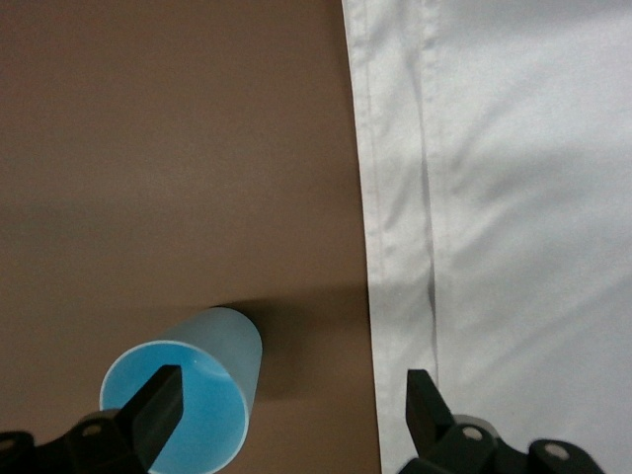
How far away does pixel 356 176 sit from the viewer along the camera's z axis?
247mm

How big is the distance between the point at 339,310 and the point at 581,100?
0.199 metres

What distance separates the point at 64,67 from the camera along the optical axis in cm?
24.7

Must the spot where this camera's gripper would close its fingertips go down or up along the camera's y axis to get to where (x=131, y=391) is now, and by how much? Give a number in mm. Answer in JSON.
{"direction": "down", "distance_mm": 22}

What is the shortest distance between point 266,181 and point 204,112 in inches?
2.32

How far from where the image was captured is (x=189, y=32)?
9.40 inches

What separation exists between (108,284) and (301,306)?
138 millimetres

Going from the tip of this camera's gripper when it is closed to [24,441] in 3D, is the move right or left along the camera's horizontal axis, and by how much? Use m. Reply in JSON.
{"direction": "left", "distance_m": 0.066}

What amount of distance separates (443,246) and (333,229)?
73 mm

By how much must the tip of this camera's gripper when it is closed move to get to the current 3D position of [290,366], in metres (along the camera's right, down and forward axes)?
(-0.010, 0.026, 0.105)

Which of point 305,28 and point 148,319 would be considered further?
point 148,319

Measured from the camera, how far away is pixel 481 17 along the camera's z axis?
0.221 m

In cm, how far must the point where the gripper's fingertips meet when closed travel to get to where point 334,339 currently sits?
10.2

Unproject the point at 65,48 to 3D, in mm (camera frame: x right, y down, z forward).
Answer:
(-164, -124, 245)

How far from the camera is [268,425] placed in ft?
0.911

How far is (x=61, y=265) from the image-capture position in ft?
0.880

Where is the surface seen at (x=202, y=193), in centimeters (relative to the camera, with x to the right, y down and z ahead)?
(-7.7, -3.2, 25.4)

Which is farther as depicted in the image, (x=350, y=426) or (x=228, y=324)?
(x=350, y=426)

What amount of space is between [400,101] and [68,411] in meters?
0.325

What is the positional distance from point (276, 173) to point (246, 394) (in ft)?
0.441

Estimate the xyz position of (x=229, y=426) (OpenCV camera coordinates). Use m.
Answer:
(-0.053, 0.109, 0.225)

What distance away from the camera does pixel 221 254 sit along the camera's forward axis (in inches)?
10.24

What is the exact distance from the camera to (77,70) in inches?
9.71

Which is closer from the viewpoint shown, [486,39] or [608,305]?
[486,39]

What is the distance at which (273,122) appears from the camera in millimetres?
244
